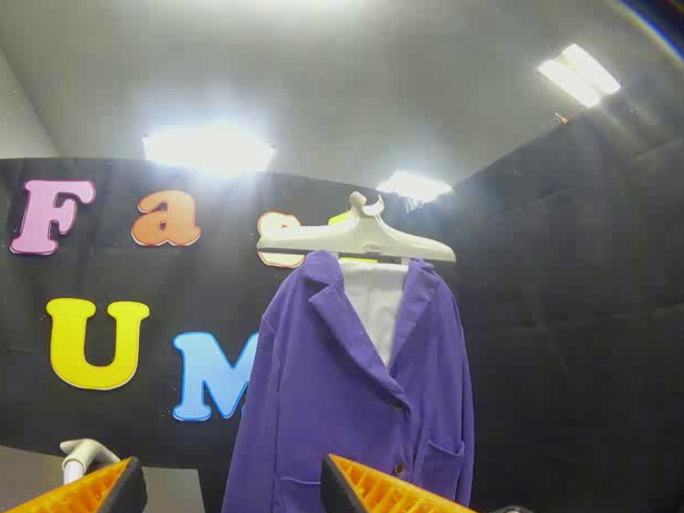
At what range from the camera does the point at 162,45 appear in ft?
5.186

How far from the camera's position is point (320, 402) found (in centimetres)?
48.9

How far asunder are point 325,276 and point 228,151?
2.420m

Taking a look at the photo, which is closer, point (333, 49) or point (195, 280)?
point (195, 280)

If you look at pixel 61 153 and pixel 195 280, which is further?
pixel 61 153

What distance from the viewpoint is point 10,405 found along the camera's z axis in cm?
60.5

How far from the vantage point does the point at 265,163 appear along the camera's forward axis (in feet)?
8.998

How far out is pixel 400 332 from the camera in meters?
0.564

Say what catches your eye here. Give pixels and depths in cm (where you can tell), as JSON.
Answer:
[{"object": "purple jacket", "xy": [348, 405], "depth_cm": 49.9}, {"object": "pale hanger", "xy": [356, 238]}, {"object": "white shirt", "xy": [378, 299], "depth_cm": 59.8}]

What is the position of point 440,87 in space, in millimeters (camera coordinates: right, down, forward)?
(805, -1383, 2303)

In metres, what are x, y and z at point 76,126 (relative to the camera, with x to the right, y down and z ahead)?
(-1.751, -1.175, 1.943)

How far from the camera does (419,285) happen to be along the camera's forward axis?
0.609 metres

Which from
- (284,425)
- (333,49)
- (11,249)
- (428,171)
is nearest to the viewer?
(284,425)

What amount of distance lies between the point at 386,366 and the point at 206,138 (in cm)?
256.9

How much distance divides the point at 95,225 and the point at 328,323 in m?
0.899

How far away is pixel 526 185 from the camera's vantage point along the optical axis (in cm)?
98.9

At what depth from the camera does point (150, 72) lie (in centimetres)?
175.9

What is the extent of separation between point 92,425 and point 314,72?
7.886ft
